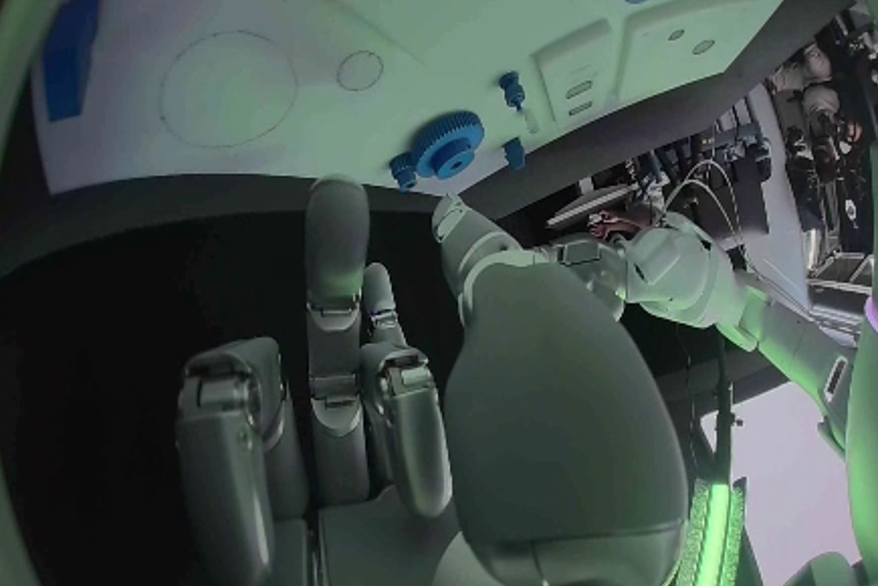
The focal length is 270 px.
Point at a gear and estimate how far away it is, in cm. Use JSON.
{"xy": [447, 146], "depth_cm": 19.6}
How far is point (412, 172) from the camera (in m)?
0.217
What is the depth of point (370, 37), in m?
0.095
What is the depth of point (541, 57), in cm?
14.2
